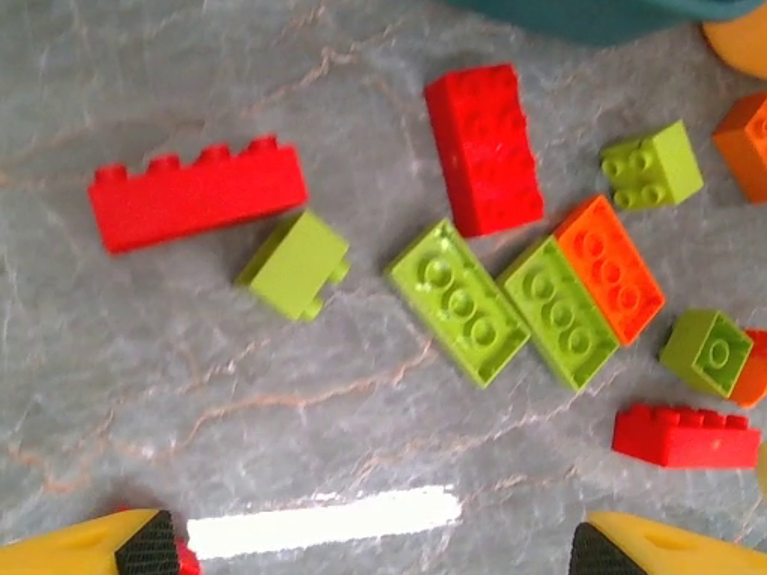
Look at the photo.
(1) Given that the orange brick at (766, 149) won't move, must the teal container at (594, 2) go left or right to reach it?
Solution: Right
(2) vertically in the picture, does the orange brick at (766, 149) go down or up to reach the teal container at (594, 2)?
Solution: Up
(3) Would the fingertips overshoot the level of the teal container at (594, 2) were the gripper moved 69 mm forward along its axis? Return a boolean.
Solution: False
